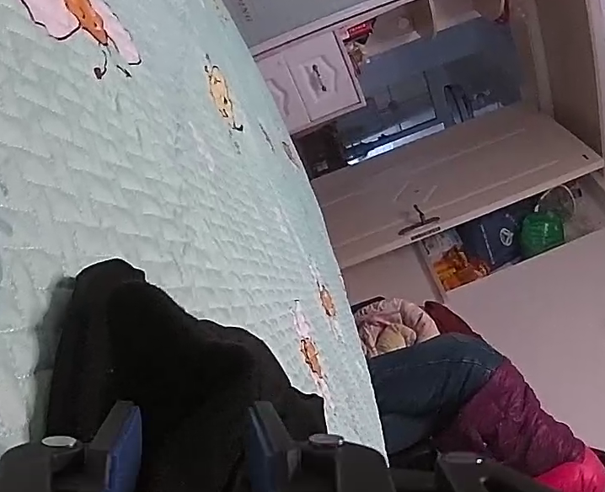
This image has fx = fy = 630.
Pixel (408, 380) is how far from the camera?
=> about 5.5 feet
Between pixel (552, 240) and pixel (487, 141), which is nearer the lens?
=> pixel (552, 240)
How far from the camera would you say pixel (332, 274) is?
=> about 4.7 feet
depth of pixel (316, 292)
=> about 3.4 feet
Report the depth value at pixel (144, 263).
=> about 1.0 feet
What's the distance to pixel (288, 72) from the camera position?
=> about 8.6 feet
